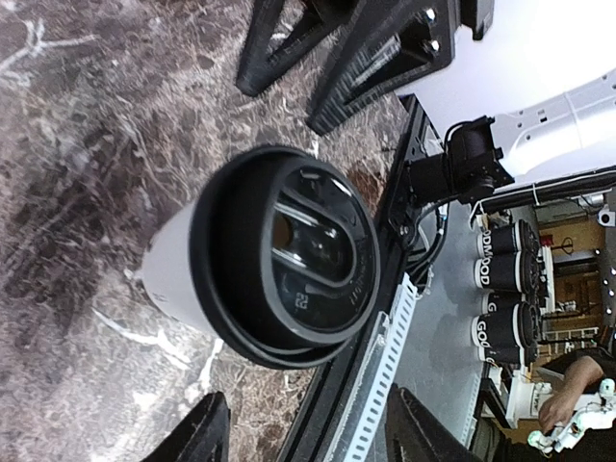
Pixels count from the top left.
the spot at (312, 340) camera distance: 10.9 cm
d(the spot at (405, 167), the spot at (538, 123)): 19.2 cm
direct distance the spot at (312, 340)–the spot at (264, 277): 3.0 cm
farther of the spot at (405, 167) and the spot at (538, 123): the spot at (405, 167)
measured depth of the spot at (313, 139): 32.1 cm
